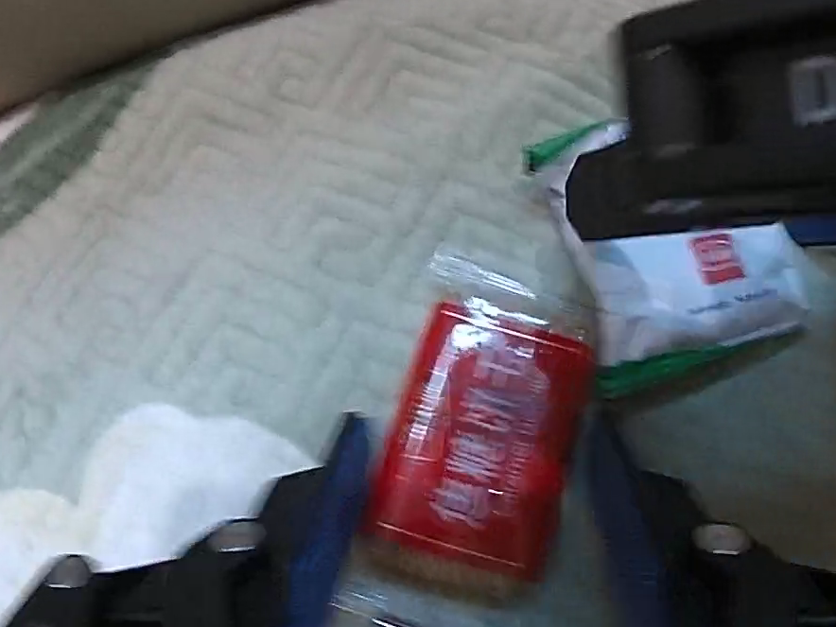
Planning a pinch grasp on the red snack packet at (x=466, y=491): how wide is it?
0.035m.
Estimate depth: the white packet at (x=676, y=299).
0.124m.
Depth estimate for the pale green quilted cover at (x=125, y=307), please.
0.133m.
